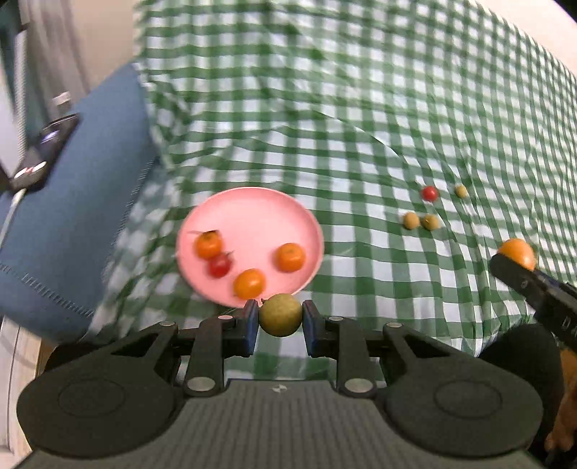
Q: Work out how far the green-and-white checked cloth @ 361,108 is from the camera's viewpoint. Answer in a sentence.
A: It's 21.7 in away.
Q: please estimate depth for the red fruit @ 429,193
Answer in a sentence.
A: It's 17.7 in away.
Q: Checking: how far is the green-and-white checked cloth @ 361,108 from the blue cushioned seat @ 72,202? Answer in a sentence.
A: It's about 23.3 in.
Q: If you measured straight from the pink plate @ 252,213 to the small yellow-green fruit @ 280,314 with a ruler, what would you get? Answer in a sentence.
A: It comes to 11.5 in.
Q: what is distance of the small yellow-green fruit @ 280,314 to the camera
Answer in a sentence.
A: It's 5.1 in away.
Q: From where this photo was taken, how far away is the blue cushioned seat @ 72,202? Answer in a sentence.
A: It's about 9.7 in away.
Q: Tell me the distance from the viewpoint to the pink plate @ 252,213. Tell me briefly.
A: 16.0 in from the camera.
